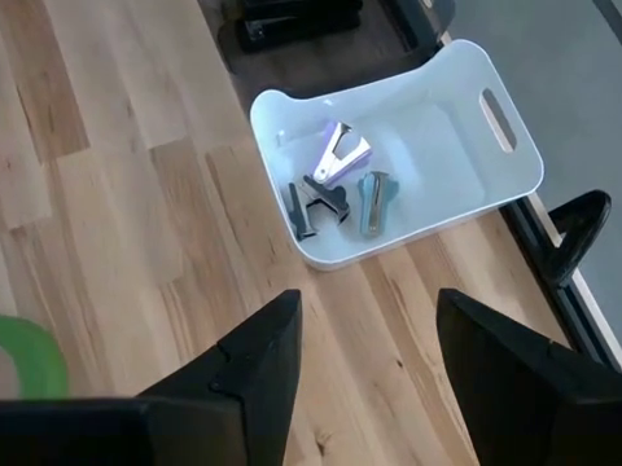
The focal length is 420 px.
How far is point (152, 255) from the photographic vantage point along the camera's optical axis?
0.357 metres

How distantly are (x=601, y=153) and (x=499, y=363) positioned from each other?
1.667 metres

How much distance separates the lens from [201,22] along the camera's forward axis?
41.6cm

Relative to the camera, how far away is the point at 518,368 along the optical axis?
2.62 inches

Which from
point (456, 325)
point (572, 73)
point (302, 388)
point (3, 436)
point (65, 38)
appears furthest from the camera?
point (572, 73)

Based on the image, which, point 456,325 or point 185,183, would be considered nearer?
point 456,325

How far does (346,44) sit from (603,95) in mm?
1494

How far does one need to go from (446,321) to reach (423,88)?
1.058 feet

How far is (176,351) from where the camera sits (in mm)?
339

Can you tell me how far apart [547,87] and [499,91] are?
4.546ft

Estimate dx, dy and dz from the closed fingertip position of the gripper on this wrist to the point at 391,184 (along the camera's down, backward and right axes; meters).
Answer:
(-0.059, -0.239, 0.051)

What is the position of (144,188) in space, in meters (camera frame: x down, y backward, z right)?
(-0.039, -0.372, -0.144)

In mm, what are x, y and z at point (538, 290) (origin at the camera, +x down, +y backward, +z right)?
(51, -361, 203)

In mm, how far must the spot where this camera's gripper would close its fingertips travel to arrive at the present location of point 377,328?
252

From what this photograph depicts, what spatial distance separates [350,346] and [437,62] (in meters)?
0.247

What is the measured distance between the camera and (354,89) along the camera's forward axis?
34.2 centimetres

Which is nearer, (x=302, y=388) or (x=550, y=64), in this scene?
(x=302, y=388)

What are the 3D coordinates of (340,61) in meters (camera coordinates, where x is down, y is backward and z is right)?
(-0.169, -0.410, 0.029)

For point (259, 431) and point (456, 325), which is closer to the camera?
point (259, 431)

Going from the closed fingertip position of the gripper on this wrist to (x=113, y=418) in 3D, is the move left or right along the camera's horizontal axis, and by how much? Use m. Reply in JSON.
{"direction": "left", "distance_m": 0.033}

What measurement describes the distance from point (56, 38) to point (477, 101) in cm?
39.2

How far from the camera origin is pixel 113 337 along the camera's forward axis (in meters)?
0.340

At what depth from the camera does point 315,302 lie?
1.161ft

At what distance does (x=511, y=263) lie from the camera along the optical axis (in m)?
0.367

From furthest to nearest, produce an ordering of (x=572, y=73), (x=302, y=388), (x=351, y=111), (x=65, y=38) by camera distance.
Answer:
(x=572, y=73), (x=65, y=38), (x=351, y=111), (x=302, y=388)

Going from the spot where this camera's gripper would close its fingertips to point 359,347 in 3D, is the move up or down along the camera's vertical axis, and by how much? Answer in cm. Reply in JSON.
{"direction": "down", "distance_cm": 7.6}

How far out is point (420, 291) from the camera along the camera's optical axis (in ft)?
1.176
